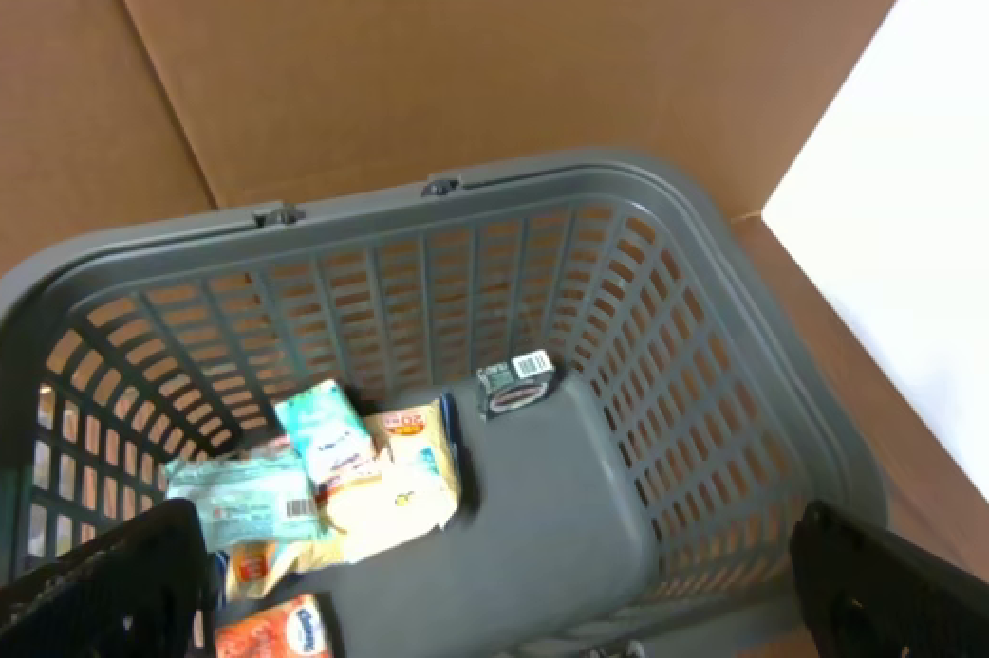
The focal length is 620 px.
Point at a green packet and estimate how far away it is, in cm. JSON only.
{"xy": [249, 495], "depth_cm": 44.9}
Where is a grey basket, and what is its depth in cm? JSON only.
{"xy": [143, 336], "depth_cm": 40.3}
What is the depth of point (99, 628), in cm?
7.7
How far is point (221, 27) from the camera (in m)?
0.376
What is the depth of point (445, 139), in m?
0.512
